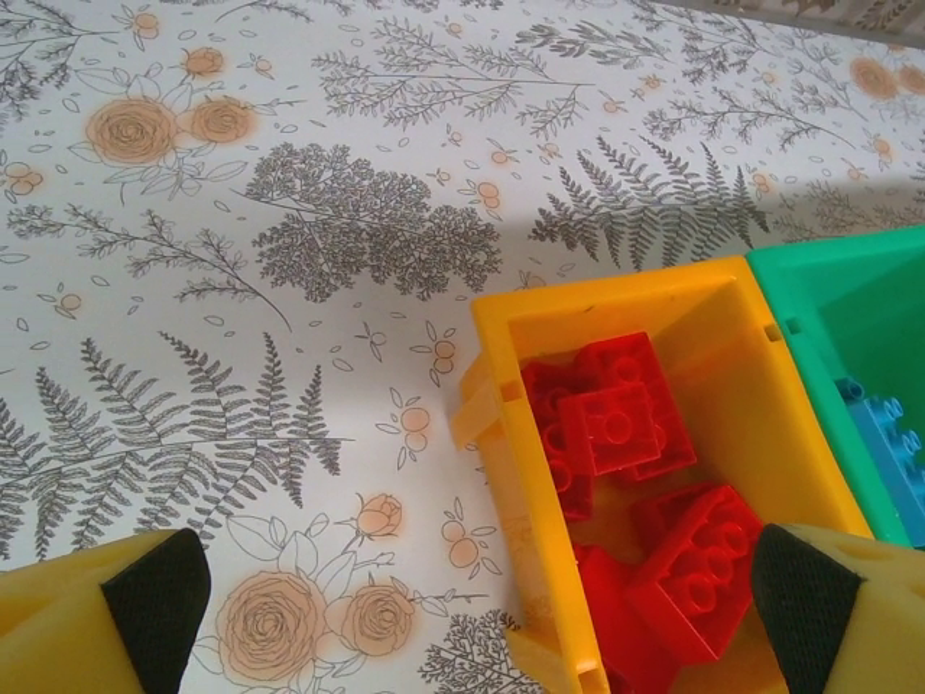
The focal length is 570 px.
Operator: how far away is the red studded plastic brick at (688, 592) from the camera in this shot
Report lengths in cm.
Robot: Roughly 20.1 cm.
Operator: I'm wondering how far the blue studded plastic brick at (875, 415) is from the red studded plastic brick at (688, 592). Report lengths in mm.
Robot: Approximately 128 mm.
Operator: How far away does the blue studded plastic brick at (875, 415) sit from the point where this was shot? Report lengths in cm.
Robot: 25.0 cm or so.
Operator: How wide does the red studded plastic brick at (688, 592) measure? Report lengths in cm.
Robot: About 3.8 cm, judging by the image.
